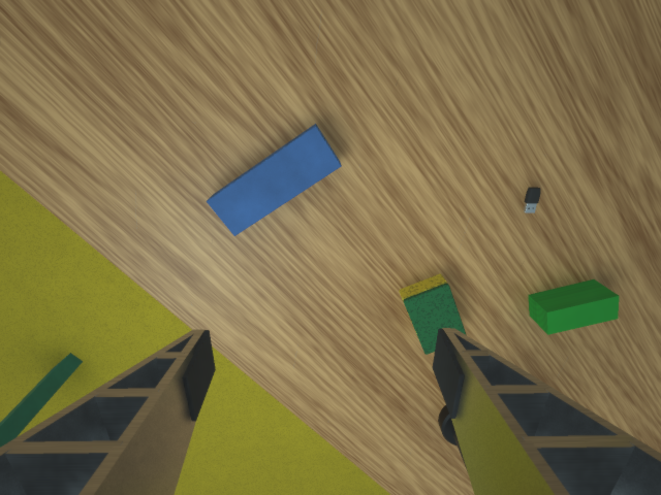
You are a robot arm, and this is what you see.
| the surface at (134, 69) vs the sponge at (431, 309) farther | The sponge at (431, 309). |
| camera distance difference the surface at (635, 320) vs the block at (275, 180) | 12.6 centimetres. |
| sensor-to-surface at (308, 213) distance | 43.3 centimetres. |
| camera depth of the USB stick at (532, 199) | 42.6 centimetres. |
